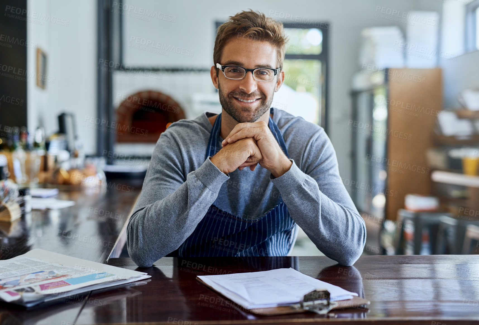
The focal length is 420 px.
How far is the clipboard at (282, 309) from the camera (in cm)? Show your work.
Edge pixels: (197, 280), (370, 303)
Real size ≈ 31.3 cm
Apparent size = sqrt((370 - 197)^2 + (303 - 280)^2) = 175 px
Depth = focal length * real size / apparent size = 420 * 31.3 / 175 = 75.1 cm
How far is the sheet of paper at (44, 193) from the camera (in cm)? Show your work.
Edge pixels: (29, 192), (58, 192)
Real size ≈ 15.7 cm
Apparent size = 58 - 29 = 29 px
Depth = focal length * real size / apparent size = 420 * 15.7 / 29 = 227.4 cm
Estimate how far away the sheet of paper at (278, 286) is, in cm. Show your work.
Edge pixels: (198, 276), (358, 295)
Real size ≈ 32.1 cm
Apparent size = sqrt((358 - 198)^2 + (295 - 276)^2) = 161 px
Depth = focal length * real size / apparent size = 420 * 32.1 / 161 = 83.7 cm
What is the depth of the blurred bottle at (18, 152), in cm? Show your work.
Edge pixels: (17, 127), (20, 185)
Real size ≈ 34.7 cm
Apparent size = sqrt((20 - 17)^2 + (185 - 127)^2) = 58 px
Depth = focal length * real size / apparent size = 420 * 34.7 / 58 = 251.3 cm
